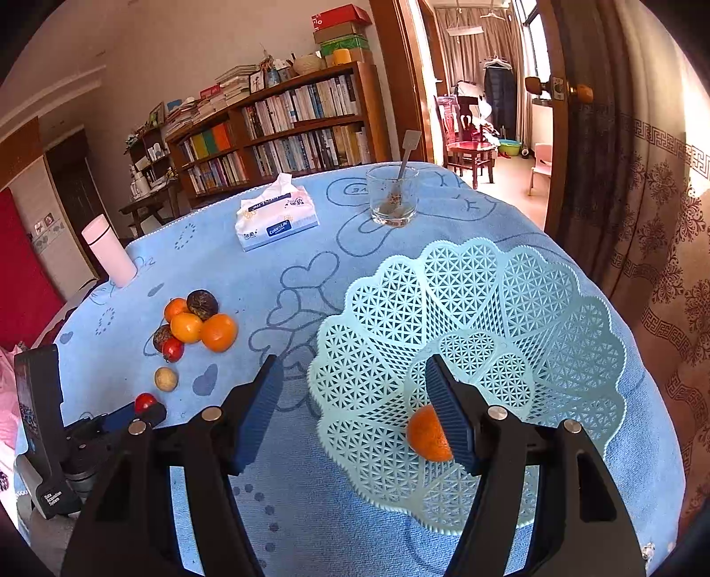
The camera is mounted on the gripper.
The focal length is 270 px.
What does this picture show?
It shows a gripper's black fingers over a table with a blue cloth, where a light blue lattice basket, some round fruit and a few household items sit.
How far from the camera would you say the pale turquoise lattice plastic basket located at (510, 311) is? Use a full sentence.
The camera sees the pale turquoise lattice plastic basket located at (510, 311) at a depth of 20.4 centimeters.
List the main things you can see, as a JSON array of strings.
["light blue lattice basket", "orange fruit", "small red fruits", "dark round objects", "tissue pack", "glass cup", "pink bottle", "blue tablecloth", "bookshelf", "books", "patterned curtain", "wooden door", "red chair", "black gripper"]
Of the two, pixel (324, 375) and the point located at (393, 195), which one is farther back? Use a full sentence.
Between the point located at (393, 195) and pixel (324, 375), the one that lies farther from the camera is the point located at (393, 195).
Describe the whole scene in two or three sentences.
A table in a home is covered with a blue patterned cloth and holds an openwork basket with an orange fruit inside, a group of small round items, a tissue pack, a glass and a pink bottle. Black gripper fingers reach in from the bottom of the view. Behind the table are a wooden bookcase full of books and an open door leading to another room with a red chair.
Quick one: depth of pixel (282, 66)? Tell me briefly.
The depth of pixel (282, 66) is 100.3 centimeters.
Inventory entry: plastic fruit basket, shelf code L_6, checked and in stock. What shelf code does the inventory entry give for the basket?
Shelf code L_6
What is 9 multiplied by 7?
9 multiplied by 7 is 63.
